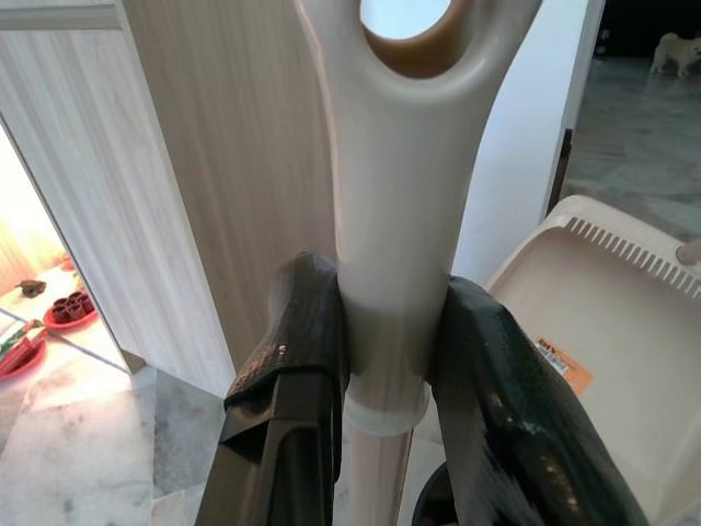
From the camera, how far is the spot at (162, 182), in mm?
652
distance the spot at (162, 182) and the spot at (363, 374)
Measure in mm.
639
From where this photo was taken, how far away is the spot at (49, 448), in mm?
983
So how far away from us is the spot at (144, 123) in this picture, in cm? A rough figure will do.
60
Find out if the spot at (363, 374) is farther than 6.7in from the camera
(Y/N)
N
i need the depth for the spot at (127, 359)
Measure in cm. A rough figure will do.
112
